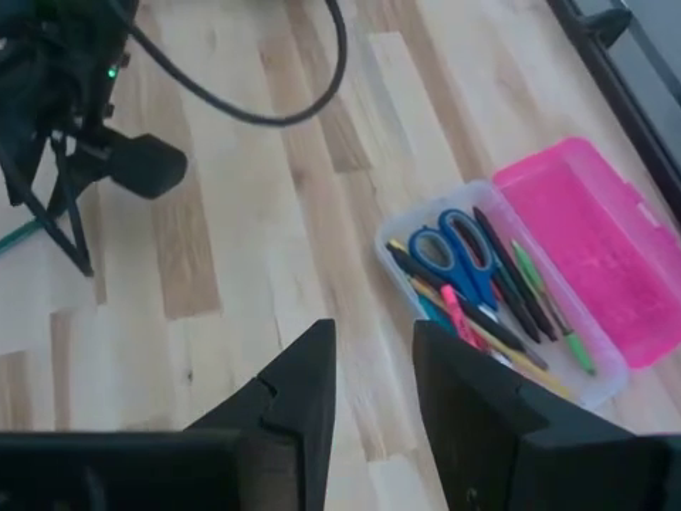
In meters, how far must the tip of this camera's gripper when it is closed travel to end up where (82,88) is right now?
0.29

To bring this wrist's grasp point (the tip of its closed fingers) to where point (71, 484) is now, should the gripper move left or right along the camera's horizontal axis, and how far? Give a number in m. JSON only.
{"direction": "left", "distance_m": 0.030}

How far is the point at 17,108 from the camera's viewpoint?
0.27m

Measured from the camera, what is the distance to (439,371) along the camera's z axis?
86 millimetres

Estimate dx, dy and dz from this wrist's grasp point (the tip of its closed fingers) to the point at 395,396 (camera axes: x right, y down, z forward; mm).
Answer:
(37, 98, 274)

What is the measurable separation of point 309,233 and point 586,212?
0.951 ft

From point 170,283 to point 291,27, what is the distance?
1.100ft

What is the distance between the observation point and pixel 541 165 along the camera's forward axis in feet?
1.58

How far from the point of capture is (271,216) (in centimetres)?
43.2

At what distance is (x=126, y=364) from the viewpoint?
0.36 meters

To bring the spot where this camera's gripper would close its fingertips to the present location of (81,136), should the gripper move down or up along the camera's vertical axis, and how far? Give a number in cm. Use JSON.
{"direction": "up", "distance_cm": 10.3}

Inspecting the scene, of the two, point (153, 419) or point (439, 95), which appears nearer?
point (153, 419)

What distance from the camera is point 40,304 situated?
1.206 feet

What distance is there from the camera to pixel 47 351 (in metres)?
0.35

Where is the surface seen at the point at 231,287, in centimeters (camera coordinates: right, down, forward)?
(-9.4, 2.8, 39.9)

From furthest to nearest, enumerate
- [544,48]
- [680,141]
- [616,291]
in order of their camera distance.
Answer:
[680,141], [544,48], [616,291]

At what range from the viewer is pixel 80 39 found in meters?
0.29

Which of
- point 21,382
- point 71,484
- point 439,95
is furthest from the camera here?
point 439,95

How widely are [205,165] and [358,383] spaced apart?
0.25m

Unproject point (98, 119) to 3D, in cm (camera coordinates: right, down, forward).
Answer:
(-17.2, -9.6, 32.3)

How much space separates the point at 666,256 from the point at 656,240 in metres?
0.02

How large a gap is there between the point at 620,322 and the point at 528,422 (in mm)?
450

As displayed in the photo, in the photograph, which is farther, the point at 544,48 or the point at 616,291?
the point at 544,48

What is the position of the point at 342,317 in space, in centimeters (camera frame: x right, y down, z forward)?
(0.2, 5.4, 40.4)

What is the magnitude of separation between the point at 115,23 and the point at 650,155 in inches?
21.61

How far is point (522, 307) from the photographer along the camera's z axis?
1.372ft
